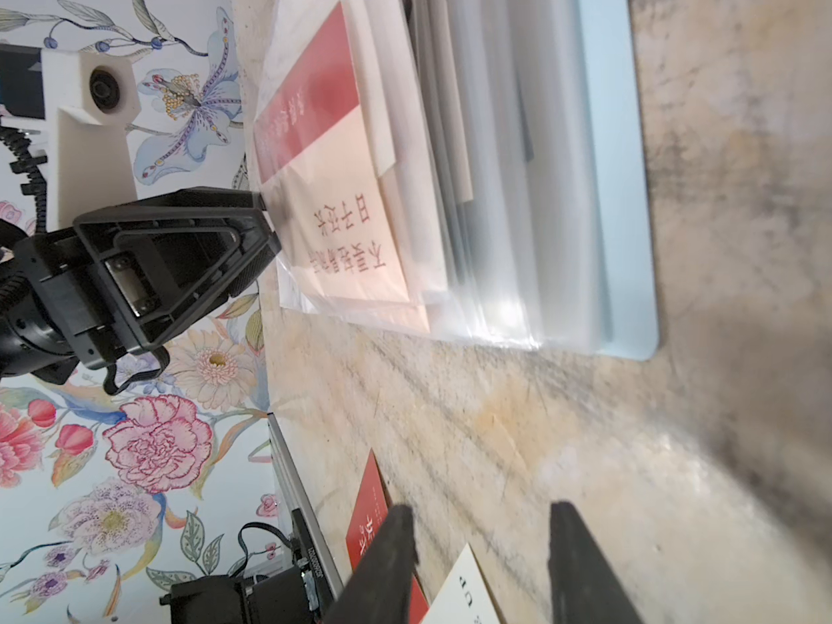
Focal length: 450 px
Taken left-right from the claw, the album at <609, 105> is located 2.9 cm to the right.
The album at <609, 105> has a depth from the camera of 10.4 cm.
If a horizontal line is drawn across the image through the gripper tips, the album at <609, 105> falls above it.
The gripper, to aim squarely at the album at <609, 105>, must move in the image up.
